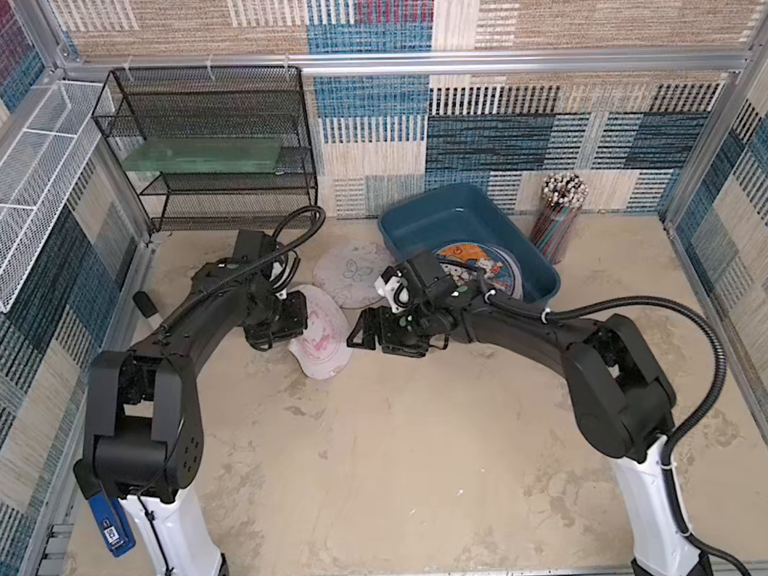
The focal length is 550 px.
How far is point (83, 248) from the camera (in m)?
1.040
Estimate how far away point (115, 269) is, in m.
1.163
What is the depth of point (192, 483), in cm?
54.0
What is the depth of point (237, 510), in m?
0.851
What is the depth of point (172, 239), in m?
1.212
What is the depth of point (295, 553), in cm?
81.1
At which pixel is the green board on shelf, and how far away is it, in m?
(158, 155), 0.997 m
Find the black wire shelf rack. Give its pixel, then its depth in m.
(211, 152), 0.992 m
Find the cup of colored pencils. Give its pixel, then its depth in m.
(564, 192), 1.024 m
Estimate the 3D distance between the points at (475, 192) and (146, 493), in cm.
88.4
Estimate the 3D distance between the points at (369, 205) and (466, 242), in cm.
25.0
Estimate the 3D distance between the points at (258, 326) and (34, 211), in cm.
32.9
